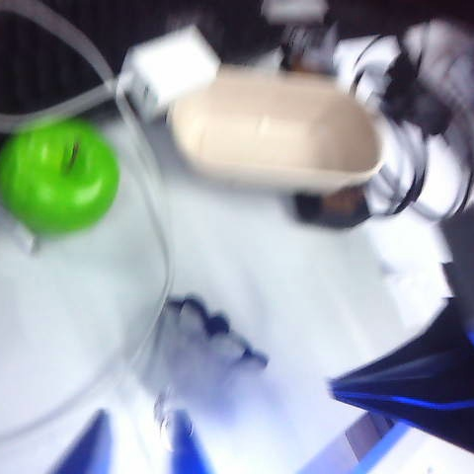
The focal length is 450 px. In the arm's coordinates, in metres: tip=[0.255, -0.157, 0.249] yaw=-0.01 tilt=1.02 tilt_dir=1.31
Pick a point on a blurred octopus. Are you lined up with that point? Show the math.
Blurred octopus: at (202, 345)
Spot straight below the gripper: (24, 445)
Offset right in the image ≈ 0.124 m
Offset up in the image ≈ 0.077 m
Image right, in the arm's axes = (cos(yaw), sin(yaw)) = (cos(-0.01), sin(-0.01)) = (1.000, -0.010)
Image up, in the arm's axes = (-sin(yaw), cos(yaw)) = (0.010, 1.000)
Move = offset right * image right + offset up * image up = 0.124 * (1.000, -0.010) + 0.077 * (0.010, 1.000) = (0.125, 0.076) m
Goal = tip + move = (0.255, -0.157) + (0.125, 0.076) = (0.380, -0.081) m
Distance to move = sqrt(0.125^2 + 0.076^2) = 0.146 m
Lined up (within 0.02 m)? 0.146 >= 0.02, so no
